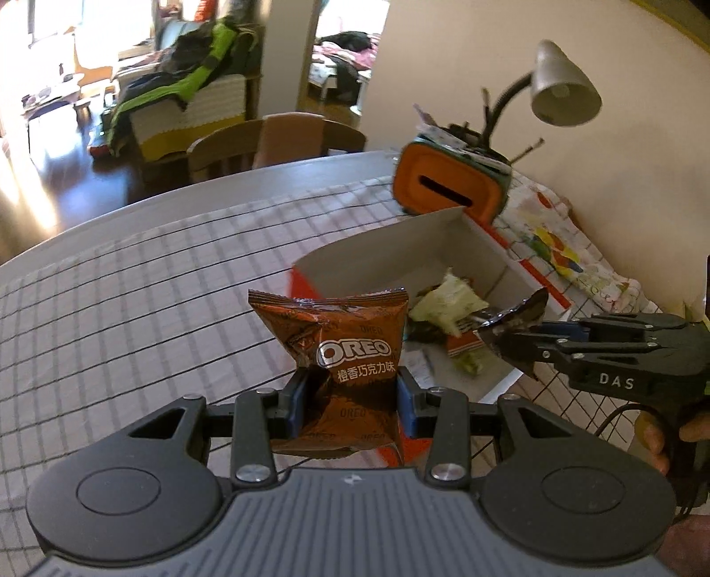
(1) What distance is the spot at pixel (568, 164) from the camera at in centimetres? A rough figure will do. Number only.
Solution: 67
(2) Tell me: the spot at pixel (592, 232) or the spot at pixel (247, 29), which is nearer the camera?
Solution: spot at pixel (592, 232)
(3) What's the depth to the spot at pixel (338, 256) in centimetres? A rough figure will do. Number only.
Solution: 36
